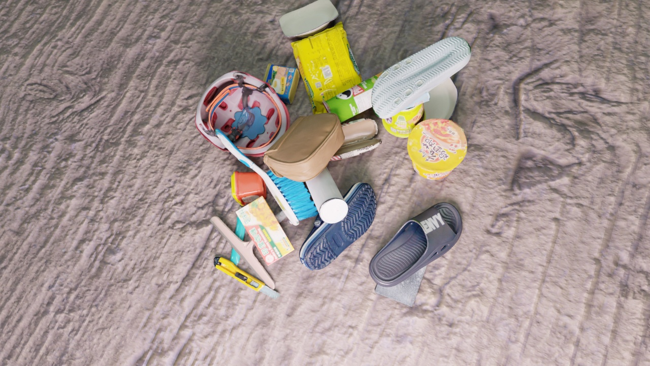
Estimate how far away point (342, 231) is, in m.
1.094
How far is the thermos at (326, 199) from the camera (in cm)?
113.3
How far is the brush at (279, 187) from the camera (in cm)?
115.4
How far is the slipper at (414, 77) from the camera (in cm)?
104.0
